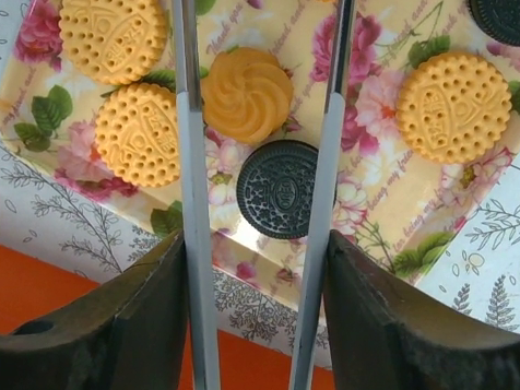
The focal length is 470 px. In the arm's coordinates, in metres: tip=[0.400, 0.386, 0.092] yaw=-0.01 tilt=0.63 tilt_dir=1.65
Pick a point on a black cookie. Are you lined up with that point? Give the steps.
Black cookie: at (278, 189)
Spot straight below the gripper: (268, 183)
Gap right in the image ≈ 0.004 m
Gap up in the image ≈ -0.002 m
Image right, in the arm's axes = (cos(yaw), sin(yaw)) = (cos(-0.01), sin(-0.01)) = (1.000, -0.010)
Image up, in the arm's axes = (-sin(yaw), cos(yaw)) = (0.010, 1.000)
Move = gap right × image right + gap up × image up = 0.004 × (1.000, -0.010) + (-0.002) × (0.010, 1.000) = (0.004, -0.002) m
Goal = tip + move = (0.400, 0.386) + (0.004, -0.002) = (0.404, 0.384) m
Length of the move = √(0.004² + (-0.002)²) = 0.004 m
Lined up (within 0.02 m)? 0.004 < 0.02, so yes
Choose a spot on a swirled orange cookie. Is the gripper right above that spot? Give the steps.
Swirled orange cookie: at (247, 93)
Spot straight below the gripper: (268, 183)
Gap right in the image ≈ -0.009 m
Gap up in the image ≈ 0.041 m
Image right, in the arm's axes = (cos(yaw), sin(yaw)) = (cos(-0.01), sin(-0.01)) = (1.000, -0.010)
Image up, in the arm's axes = (-sin(yaw), cos(yaw)) = (0.010, 1.000)
Move = gap right × image right + gap up × image up = -0.009 × (1.000, -0.010) + 0.041 × (0.010, 1.000) = (-0.009, 0.041) m
Goal = tip + move = (0.400, 0.386) + (-0.009, 0.041) = (0.391, 0.427) m
Length of the move = √((-0.009)² + 0.041²) = 0.042 m
Lined up (within 0.02 m)? 0.042 ≥ 0.02, so no
